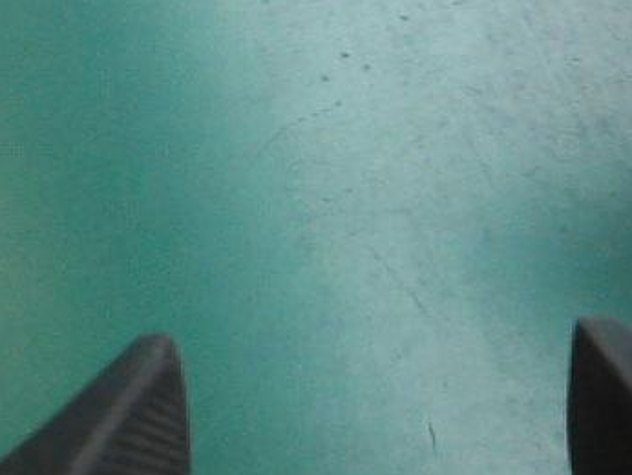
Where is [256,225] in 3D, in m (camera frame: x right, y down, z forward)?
(-0.021, -0.004, 0.323)

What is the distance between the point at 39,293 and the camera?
12.69 inches

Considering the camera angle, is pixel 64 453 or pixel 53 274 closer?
pixel 64 453

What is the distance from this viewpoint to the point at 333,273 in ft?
1.024

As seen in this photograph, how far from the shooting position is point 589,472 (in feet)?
0.366

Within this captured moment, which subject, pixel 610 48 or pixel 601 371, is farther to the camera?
pixel 610 48

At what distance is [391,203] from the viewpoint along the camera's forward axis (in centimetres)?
32.1

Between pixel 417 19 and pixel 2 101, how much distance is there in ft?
0.546

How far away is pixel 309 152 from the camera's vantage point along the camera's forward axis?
0.334 m

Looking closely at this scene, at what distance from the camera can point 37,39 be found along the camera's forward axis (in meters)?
0.371

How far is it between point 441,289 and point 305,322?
1.84 inches

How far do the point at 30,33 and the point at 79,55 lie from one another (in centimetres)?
2.5

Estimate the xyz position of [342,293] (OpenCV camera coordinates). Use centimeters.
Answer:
(0.9, 1.9, 30.9)

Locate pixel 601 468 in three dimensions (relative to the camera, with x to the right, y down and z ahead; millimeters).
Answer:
(33, 27, 106)

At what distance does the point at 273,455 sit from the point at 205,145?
0.118 m

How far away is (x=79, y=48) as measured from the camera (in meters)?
0.367

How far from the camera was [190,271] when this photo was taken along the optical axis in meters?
0.319

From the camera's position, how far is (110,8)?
0.374 metres

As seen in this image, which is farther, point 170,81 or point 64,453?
point 170,81

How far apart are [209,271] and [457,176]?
0.094 m

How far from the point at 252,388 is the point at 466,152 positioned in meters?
0.113
